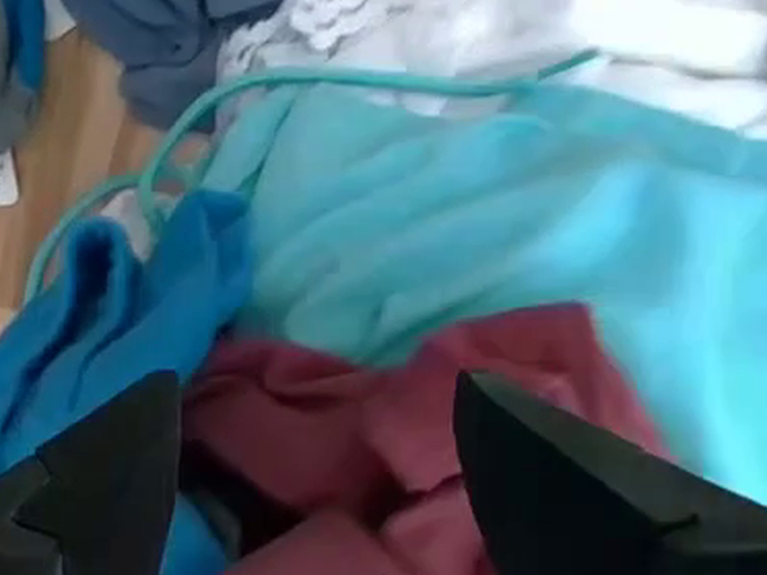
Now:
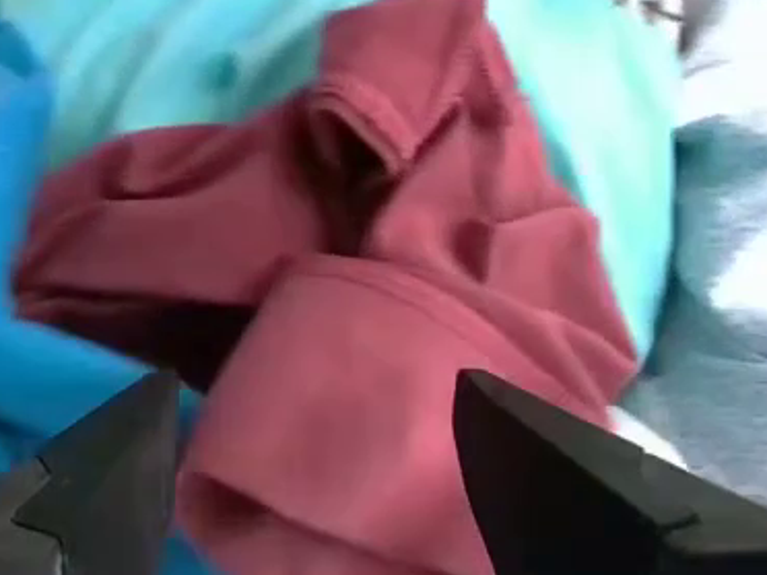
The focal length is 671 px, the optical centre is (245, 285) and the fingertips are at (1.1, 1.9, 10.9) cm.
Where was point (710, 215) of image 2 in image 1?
out of view
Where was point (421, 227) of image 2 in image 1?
[427, 543]
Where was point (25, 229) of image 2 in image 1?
[193, 376]
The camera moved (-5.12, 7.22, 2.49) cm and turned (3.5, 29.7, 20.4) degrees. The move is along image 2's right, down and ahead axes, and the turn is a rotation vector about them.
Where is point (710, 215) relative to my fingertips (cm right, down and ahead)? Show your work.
Same point in image 1: out of view, so can't triangulate
Depth by eye ≈ 22.1 cm
Right of the camera ≈ 15.5 cm
Down from the camera ≈ -2.3 cm
Offset = (right, down, depth) - fingertips = (15.5, -2.3, 22.1) - (1.1, 1.9, 10.9) = (14.4, -4.2, 11.2) cm
If I closed now, would that point be between the fingertips? no
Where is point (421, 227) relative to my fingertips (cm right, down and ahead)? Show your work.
Same point in image 1: (427, 543)
Lens distortion: small
Corrected for the turn = (427, 543) rotated by (-3.5, -29.7, -20.4) degrees = (165, 563)
Disparity in y = 563 - 227 = 336 px
Pixels from centre = 563 - 285 = 278 px
Depth = (focal length * move down - pixels from centre * move ahead) / disparity = (671 * 7.22 - 278 * 2.49) / 336 = (4844.62 - 692.22) / 336 = 4152.4 / 336 = 12.4 cm
Right of the camera = (x - centre x) * depth / focal length = (421 - 245) * 12.4 / 671 = 3.3 cm
Down from the camera = (y - centre y) * depth / focal length = (227 - 285) * 12.4 / 671 = -1.1 cm
Offset = (right, down, depth) - fingertips = (3.3, -1.1, 12.4) - (1.1, 1.9, 10.9) = (2.2, -3.0, 1.5) cm
If I closed now, would that point be between the fingertips? no
